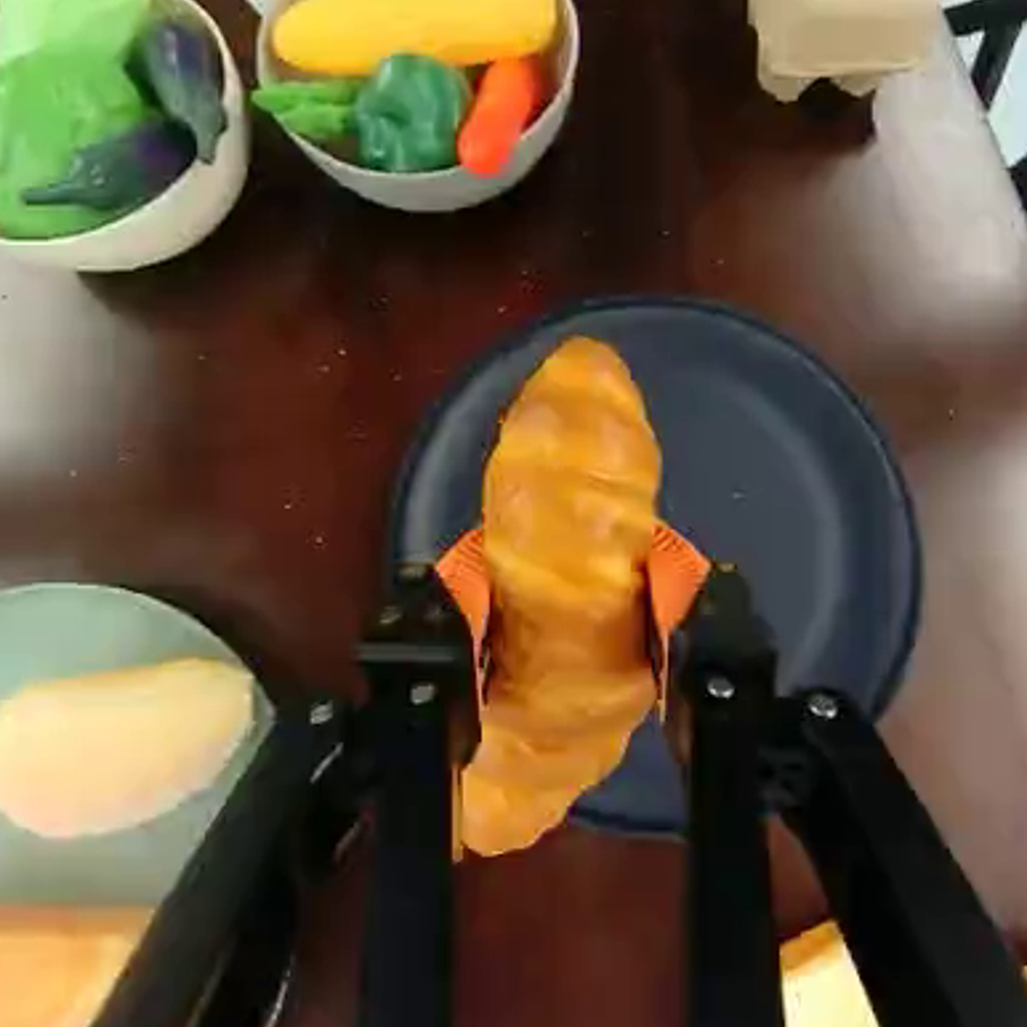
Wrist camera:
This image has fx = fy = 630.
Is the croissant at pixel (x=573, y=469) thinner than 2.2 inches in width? Yes.
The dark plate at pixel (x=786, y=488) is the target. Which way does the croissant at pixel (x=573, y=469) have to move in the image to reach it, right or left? Right.
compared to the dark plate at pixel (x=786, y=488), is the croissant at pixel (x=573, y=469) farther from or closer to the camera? Closer.
